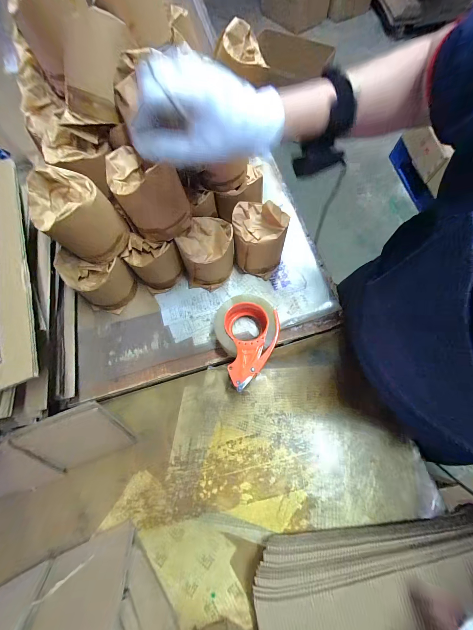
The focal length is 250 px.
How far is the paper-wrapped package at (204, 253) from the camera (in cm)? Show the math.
Opposite edges: (205, 217), (205, 288)
Actual size ≈ 14.1 cm
Apparent size = 288 - 217 = 71 px
Depth = focal length × actual size / apparent size = 250 × 14.1 / 71 = 49.6 cm
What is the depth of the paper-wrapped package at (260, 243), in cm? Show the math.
Opposite edges: (267, 200), (267, 277)
Actual size ≈ 15.2 cm
Apparent size = 277 - 200 = 77 px
Depth = focal length × actual size / apparent size = 250 × 15.2 / 77 = 49.4 cm
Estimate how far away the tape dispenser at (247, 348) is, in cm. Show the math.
Opposite edges: (239, 295), (239, 392)
Actual size ≈ 18.0 cm
Apparent size = 392 - 295 = 97 px
Depth = focal length × actual size / apparent size = 250 × 18.0 / 97 = 46.4 cm
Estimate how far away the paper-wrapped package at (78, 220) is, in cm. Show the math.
Opposite edges: (27, 178), (124, 248)
Actual size ≈ 19.1 cm
Apparent size = √((124 - 27)² + (248 - 178)²) = 120 px
Depth = focal length × actual size / apparent size = 250 × 19.1 / 120 = 39.8 cm
